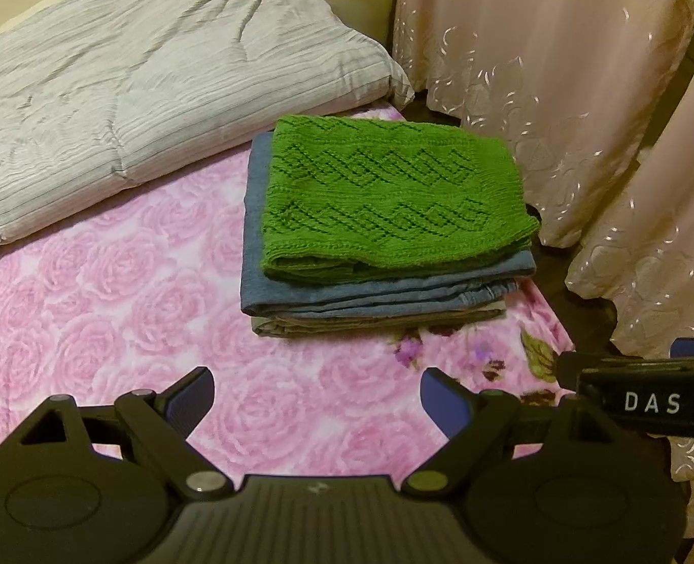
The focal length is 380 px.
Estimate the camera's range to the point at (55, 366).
The depth of the point at (55, 366) is 41.4cm.

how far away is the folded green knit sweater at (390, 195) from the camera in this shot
The folded green knit sweater at (390, 195) appears at a camera distance of 39.3cm.

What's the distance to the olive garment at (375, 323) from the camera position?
By my estimate, the olive garment at (375, 323) is 42.1cm from the camera.

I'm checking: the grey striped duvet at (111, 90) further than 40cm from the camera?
yes

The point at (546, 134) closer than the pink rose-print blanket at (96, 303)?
no

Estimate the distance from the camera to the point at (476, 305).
The depth of the point at (476, 305) is 40.9cm.

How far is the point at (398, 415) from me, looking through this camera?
Relative to the camera, the point at (398, 415) sits at a depth of 38.5cm.

